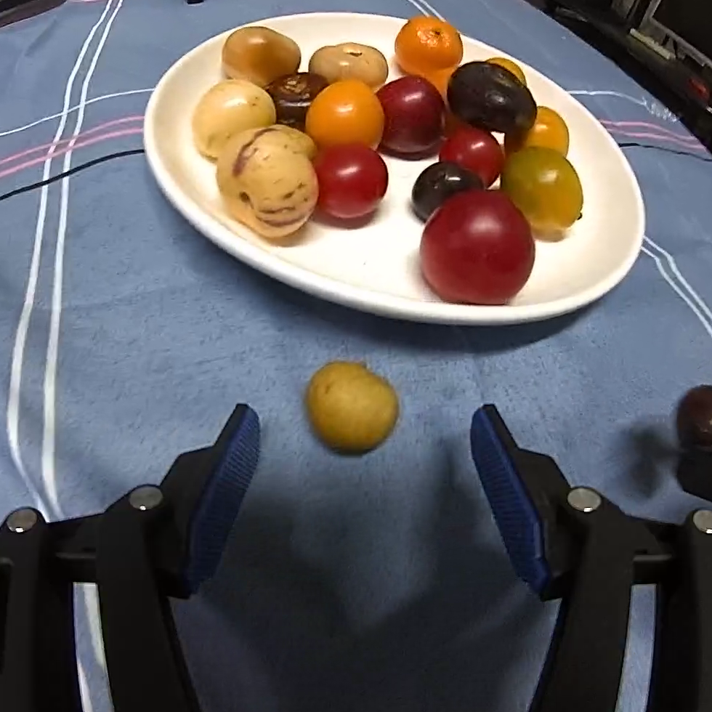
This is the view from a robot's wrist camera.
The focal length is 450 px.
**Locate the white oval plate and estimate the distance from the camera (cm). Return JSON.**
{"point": [611, 272], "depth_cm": 16}

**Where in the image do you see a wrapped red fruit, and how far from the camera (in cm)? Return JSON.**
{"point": null, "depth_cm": null}

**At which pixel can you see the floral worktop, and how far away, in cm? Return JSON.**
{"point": null, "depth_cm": null}

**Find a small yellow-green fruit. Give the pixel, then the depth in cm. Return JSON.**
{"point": [352, 407], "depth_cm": 12}

